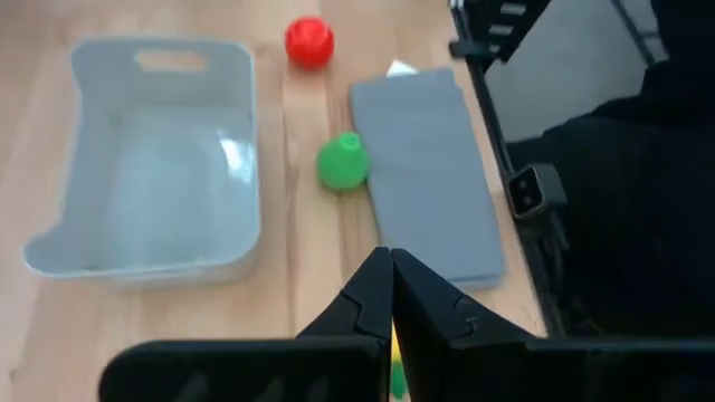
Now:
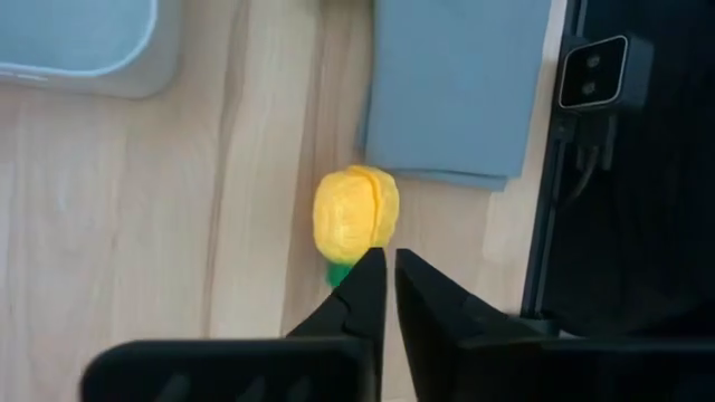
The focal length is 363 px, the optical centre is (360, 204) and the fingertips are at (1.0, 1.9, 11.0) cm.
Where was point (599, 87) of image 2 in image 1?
[533, 198]
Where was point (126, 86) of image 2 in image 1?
[237, 270]
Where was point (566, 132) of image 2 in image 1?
[532, 233]
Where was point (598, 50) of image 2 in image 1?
[522, 177]
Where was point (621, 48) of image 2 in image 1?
[533, 172]
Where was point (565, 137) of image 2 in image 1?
[533, 237]
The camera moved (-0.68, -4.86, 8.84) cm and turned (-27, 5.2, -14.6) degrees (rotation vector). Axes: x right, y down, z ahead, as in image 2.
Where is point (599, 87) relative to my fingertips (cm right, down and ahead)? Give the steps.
Match in image 1: (533, 198)
Lens distortion: small
With the camera's turn undone = (533, 198) rotated by (27, -5.2, 14.6) degrees = (527, 63)
Disparity in x = 527 − 599 = -72 px
Pixels from centre = 527 − 360 = 167 px
Depth = (focal length × move right − pixels from centre × move ahead) / disparity = (363 × (-0.68) − 167 × 8.84) / (-72) = (-246.84 − 1476.28) / (-72) = -1723.12 / (-72) = 23.9 cm
Right of the camera ≈ 15.9 cm
Down from the camera ≈ -7.8 cm
Offset = (right, down, depth) − fingertips = (15.9, -7.8, 23.9) − (1.0, 1.9, 11.0) = (14.9, -9.7, 12.9) cm
Would closing now pinch that exact spot? no
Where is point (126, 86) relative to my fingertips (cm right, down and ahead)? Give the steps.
Match in image 1: (237, 270)
Lens distortion: small
With the camera's turn undone = (237, 270) rotated by (27, -5.2, 14.6) degrees = (201, 54)
Disparity in x = 201 − 126 = 75 px
Pixels from centre = 201 − 360 = -159 px
Depth = (focal length × move right − pixels from centre × move ahead) / disparity = (363 × (-0.68) − (-159) × 8.84) / 75 = (-246.84 − (-1405.56)) / 75 = 1158.72 / 75 = 15.4 cm
Right of the camera = (x − centre x) × depth / focal length = (126 − 360) × 15.4 / 363 = -9.9 cm
Down from the camera = (y − centre y) × depth / focal length = (86 − 204) × 15.4 / 363 = -5.0 cm
Offset = (right, down, depth) − fingertips = (-9.9, -5.0, 15.4) − (1.0, 1.9, 11.0) = (-10.9, -6.9, 4.4) cm
Would closing now pinch that exact spot? no
